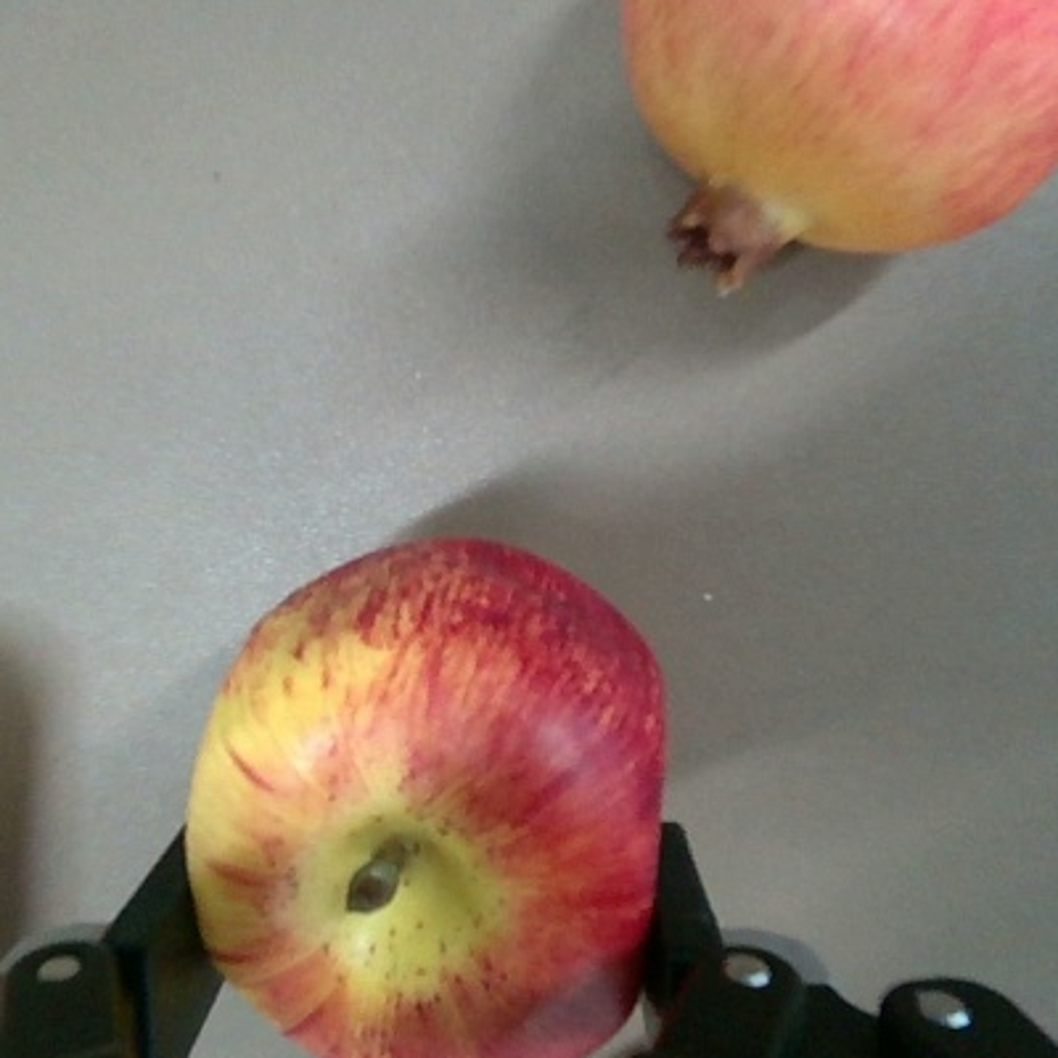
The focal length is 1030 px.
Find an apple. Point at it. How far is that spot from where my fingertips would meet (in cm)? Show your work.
Where the fingertips would meet: at (430, 904), depth ≈ 16.4 cm
Apple: at (424, 808), depth ≈ 12.1 cm
Forward = object depth − fingertip depth = 12.1 − 16.4 = -4.3 cm
Right of the fingertips ≈ 0.2 cm
Down from the fingertips ≈ -2.8 cm
Total distance = √(forward² + right² + down²) = √((-4.3)² + 0.2² + (-2.8)²) = 5.1 cm
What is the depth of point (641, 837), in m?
0.126
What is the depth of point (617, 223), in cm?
19.8
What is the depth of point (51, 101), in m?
0.204
